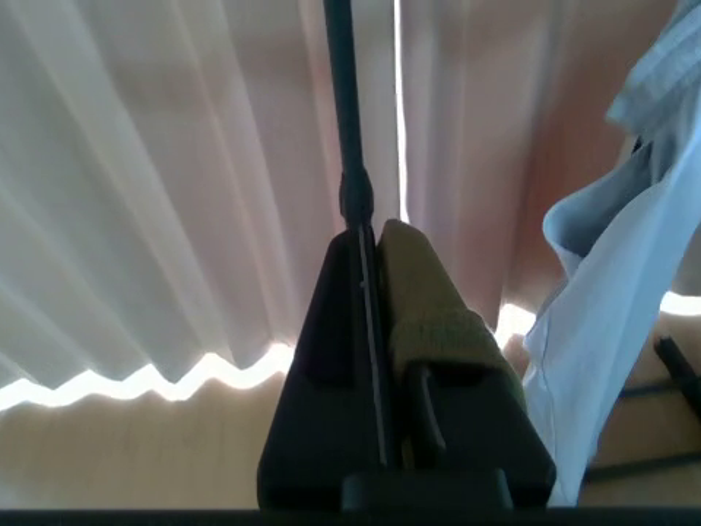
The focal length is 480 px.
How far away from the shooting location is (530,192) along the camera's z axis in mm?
878

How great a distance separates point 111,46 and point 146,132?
133mm

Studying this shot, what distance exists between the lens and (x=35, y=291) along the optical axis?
96.2cm

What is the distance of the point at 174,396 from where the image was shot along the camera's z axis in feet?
4.014

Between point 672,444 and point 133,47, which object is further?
point 672,444

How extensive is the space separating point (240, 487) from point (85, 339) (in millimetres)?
498

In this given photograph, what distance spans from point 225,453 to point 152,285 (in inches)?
17.45

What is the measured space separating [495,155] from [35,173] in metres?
0.771

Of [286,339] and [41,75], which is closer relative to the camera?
[41,75]

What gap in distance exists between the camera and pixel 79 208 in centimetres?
82.8

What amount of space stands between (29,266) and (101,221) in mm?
206

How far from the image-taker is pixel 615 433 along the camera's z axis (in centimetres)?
105.4

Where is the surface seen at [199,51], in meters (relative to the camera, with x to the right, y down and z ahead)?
(-0.211, -0.295, 0.656)

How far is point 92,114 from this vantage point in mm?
708

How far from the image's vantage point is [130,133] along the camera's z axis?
28.92 inches

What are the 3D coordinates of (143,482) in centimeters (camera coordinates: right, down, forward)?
(-48.3, 51.4, 109.0)

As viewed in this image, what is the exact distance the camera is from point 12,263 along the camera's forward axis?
2.969 ft

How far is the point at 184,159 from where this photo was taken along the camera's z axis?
2.548ft

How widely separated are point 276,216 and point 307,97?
23.8 cm

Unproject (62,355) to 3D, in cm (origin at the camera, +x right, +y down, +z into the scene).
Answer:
(-70.4, 22.6, 113.5)

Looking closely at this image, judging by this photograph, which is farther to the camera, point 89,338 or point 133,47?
point 89,338
